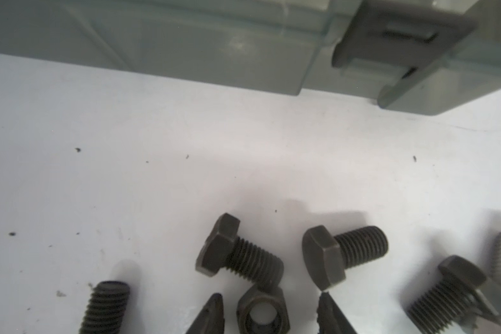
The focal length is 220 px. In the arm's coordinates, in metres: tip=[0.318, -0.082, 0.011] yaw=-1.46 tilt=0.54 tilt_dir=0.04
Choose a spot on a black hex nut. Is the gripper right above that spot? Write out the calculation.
Black hex nut: at (262, 322)
Spot straight below the gripper: (270, 308)
Gap right in the image ≈ -0.003 m
Gap up in the image ≈ -0.007 m
Image right, in the arm's axes = (cos(yaw), sin(yaw)) = (cos(-1.46), sin(-1.46)) = (0.111, -0.994)
Image up, in the arm's axes = (-sin(yaw), cos(yaw)) = (0.994, 0.111)
Move = gap right × image right + gap up × image up = -0.003 × (0.111, -0.994) + (-0.007) × (0.994, 0.111) = (-0.007, 0.002) m
Target = tip + move = (0.318, -0.082) + (-0.007, 0.002) = (0.311, -0.080) m
Length of the move = √((-0.007)² + 0.002²) = 0.007 m
Lined up (within 0.02 m)? 0.007 < 0.02, so yes
